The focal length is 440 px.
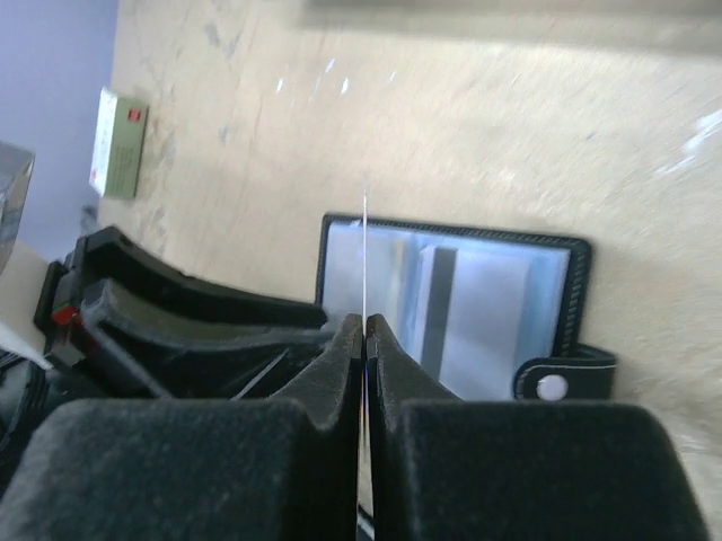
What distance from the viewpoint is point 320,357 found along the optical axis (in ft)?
0.344

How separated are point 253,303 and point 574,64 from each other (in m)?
0.182

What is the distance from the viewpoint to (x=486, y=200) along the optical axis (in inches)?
7.98

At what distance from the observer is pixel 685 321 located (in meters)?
0.150

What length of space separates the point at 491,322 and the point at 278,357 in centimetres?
10.1

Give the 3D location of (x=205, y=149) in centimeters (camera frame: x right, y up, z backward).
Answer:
(-14.6, 11.4, -39.5)

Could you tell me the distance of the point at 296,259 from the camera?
304mm

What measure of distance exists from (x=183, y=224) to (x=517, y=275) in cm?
35.0

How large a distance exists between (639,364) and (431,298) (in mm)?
90

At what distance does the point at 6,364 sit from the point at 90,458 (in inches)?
7.59

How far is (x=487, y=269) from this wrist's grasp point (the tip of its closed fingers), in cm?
7.1

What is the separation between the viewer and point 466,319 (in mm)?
200

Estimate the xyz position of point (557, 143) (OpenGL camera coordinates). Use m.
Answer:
(0.077, 0.054, -0.179)

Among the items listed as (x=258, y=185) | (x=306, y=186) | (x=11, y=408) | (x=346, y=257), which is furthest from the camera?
(x=258, y=185)

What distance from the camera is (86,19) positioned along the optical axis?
22.69 inches

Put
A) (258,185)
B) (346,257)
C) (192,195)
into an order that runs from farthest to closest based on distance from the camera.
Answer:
1. (192,195)
2. (258,185)
3. (346,257)

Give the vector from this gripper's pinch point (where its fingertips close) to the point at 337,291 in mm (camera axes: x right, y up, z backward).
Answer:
(-17, 7, -111)

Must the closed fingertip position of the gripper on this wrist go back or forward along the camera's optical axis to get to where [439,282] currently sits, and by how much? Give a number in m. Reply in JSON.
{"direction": "forward", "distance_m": 0.061}

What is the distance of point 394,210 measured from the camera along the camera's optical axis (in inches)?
9.51

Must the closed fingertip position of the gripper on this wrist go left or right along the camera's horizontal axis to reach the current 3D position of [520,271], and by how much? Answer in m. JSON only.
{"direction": "right", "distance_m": 0.064}

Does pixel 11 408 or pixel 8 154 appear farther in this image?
pixel 11 408

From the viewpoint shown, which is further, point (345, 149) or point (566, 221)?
point (345, 149)

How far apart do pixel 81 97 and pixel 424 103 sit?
0.591 metres

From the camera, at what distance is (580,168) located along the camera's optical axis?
0.569ft

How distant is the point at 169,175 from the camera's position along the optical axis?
45.3cm

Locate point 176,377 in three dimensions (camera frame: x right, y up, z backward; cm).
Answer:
(-8.2, -4.3, -18.9)
